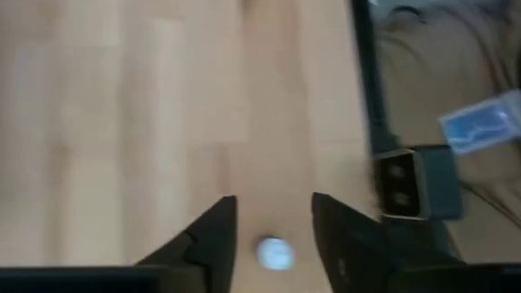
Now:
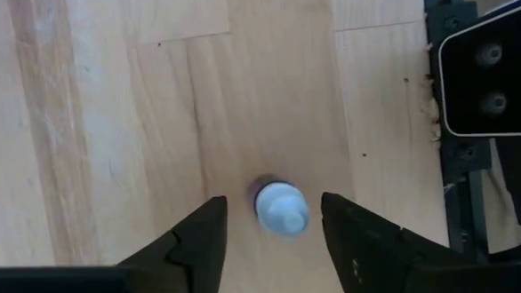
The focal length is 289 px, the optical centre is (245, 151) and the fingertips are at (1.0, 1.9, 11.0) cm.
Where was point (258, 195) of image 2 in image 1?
[261, 244]
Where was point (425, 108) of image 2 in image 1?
[370, 197]
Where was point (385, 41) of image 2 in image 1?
[347, 150]
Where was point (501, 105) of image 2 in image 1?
[407, 201]
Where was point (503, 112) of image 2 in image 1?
[409, 205]
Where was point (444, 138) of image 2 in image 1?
[384, 217]
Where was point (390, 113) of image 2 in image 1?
[349, 197]
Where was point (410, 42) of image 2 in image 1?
[362, 153]
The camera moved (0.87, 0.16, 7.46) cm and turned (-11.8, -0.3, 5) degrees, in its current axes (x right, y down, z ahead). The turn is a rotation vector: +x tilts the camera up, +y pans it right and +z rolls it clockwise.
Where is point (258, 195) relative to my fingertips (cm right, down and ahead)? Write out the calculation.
Match in image 1: (261, 244)
Lens distortion: small
With the camera's turn undone = (261, 244) rotated by (11.8, 0.3, -5) degrees = (267, 180)
Shift in y = 180 − 195 = -15 px
Pixels from centre = 180 − 151 = 29 px
Depth = (focal length × move down − pixels from centre × move ahead) ÷ shift = (289 × 0.16 − 29 × 7.46) ÷ (-15) = (46.24 − 216.34) ÷ (-15) = -170.1 ÷ (-15) = 11.3 cm
Right of the camera = (x − centre x) × depth ÷ focal length = (258 − 245) × 11.3 ÷ 289 = 0.5 cm
Down from the camera = (y − centre y) × depth ÷ focal length = (195 − 151) × 11.3 ÷ 289 = 1.7 cm
From the fingertips = (right, down, depth) − fingertips = (0.5, 1.7, 11.3) − (1.0, 1.9, 11.0) = (-0.5, -0.2, 0.3) cm
Between the fingers? yes
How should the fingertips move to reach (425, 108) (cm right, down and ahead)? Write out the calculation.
Match in image 1: (370, 197)
Lens distortion: small
With the camera's turn undone = (370, 197) rotated by (11.8, 0.3, -5) degrees = (372, 126)
Shift in x = 372 − 425 = -53 px
Pixels from centre = 372 − 245 = 127 px
Depth = (focal length × move right − pixels from centre × move ahead) ÷ shift = (289 × 0.87 − 127 × 7.46) ÷ (-53) = (251.43 − 947.42) ÷ (-53) = -695.99 ÷ (-53) = 13.1 cm
Right of the camera = (x − centre x) × depth ÷ focal length = (425 − 245) × 13.1 ÷ 289 = 8.2 cm
Down from the camera = (y − centre y) × depth ÷ focal length = (108 − 151) × 13.1 ÷ 289 = -1.9 cm
From the fingertips = (right, down, depth) − fingertips = (8.2, -1.9, 13.1) − (1.0, 1.9, 11.0) = (7.2, -3.8, 2.1) cm
Between the fingers? no
